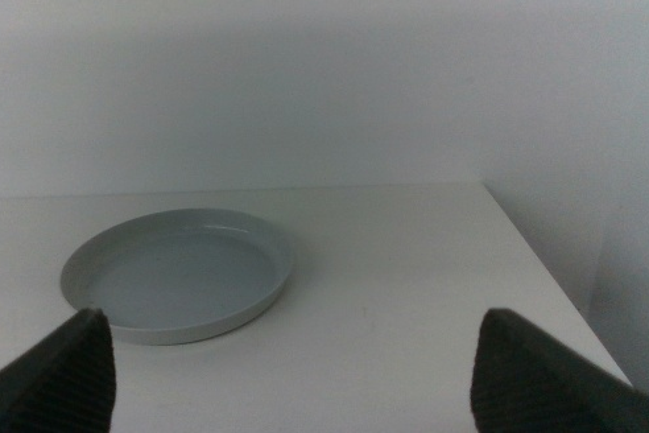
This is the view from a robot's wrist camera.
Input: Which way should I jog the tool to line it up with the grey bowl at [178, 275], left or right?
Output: Hmm, left.
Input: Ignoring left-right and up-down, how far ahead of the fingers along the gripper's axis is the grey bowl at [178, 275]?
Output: 0.339 m more.
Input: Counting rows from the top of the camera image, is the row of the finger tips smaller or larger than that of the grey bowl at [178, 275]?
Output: The row number is larger for the finger tips.
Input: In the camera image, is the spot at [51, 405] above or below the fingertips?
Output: In the camera image, the spot at [51, 405] is below the fingertips.
